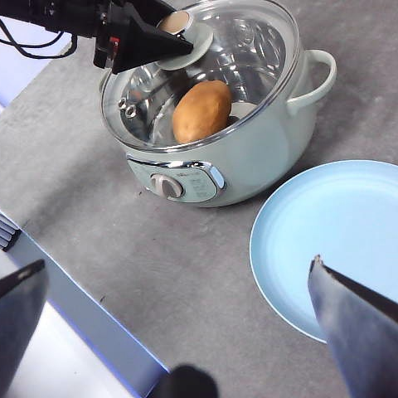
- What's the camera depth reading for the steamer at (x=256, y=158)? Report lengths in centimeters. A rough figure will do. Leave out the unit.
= 40
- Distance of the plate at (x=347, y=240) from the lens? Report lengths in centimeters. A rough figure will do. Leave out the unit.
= 40
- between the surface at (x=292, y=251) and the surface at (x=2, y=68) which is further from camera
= surface at (x=2, y=68)
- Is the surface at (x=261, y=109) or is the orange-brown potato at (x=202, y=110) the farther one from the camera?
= orange-brown potato at (x=202, y=110)
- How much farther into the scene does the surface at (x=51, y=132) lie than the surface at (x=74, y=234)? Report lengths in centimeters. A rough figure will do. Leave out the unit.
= 16
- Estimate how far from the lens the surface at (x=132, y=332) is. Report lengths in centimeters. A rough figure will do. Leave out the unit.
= 44
